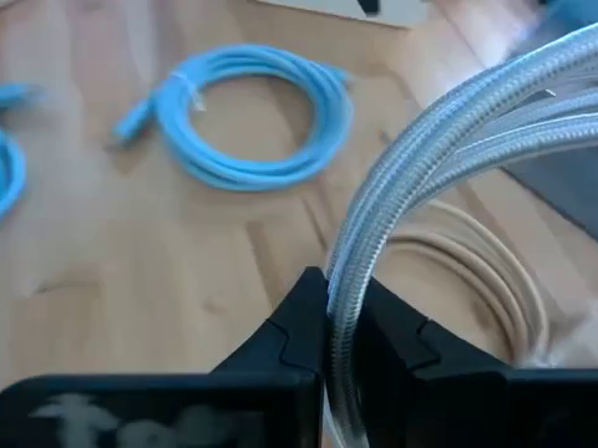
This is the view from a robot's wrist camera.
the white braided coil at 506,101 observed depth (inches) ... 2.9
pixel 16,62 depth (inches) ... 11.5
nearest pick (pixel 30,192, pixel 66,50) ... pixel 30,192
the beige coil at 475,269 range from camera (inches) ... 10.8
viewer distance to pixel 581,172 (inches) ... 11.4
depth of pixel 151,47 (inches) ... 12.7
